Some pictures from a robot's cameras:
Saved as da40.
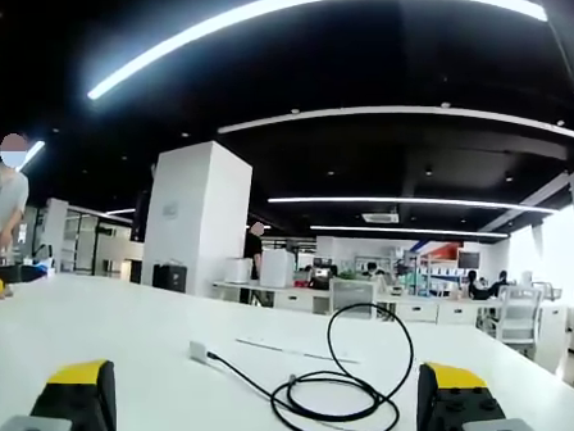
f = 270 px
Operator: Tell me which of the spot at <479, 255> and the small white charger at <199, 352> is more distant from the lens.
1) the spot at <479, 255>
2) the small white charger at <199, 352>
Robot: 1)
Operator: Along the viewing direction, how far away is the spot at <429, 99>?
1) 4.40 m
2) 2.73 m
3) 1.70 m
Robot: 2)
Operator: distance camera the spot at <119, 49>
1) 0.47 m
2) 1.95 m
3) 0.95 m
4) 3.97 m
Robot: 2)
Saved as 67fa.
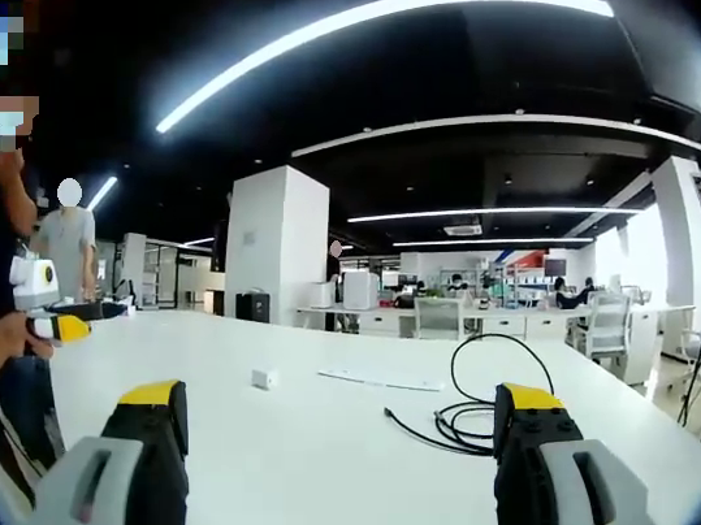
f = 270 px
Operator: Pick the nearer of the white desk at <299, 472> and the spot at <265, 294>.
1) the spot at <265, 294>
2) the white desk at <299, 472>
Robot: 2)
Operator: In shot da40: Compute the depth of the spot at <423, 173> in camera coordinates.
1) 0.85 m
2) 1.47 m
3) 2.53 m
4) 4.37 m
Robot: 4)
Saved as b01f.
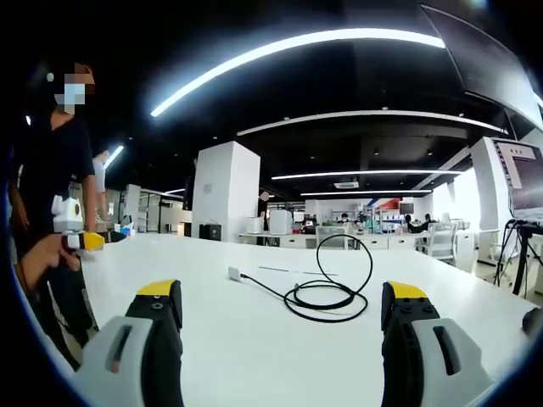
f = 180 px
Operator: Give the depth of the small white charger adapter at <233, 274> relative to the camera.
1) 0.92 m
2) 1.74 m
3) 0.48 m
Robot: 3)
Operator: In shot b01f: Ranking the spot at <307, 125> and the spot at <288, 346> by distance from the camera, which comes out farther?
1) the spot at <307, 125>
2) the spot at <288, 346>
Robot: 1)
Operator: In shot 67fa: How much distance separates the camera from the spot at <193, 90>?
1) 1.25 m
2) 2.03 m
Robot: 2)
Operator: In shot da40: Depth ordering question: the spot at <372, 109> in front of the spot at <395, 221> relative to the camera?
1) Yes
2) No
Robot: 1)
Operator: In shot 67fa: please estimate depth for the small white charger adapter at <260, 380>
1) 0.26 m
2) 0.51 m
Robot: 2)
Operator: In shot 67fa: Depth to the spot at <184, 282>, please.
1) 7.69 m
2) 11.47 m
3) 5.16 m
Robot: 3)
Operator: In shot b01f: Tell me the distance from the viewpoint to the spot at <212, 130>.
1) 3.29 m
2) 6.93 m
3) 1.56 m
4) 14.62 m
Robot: 1)
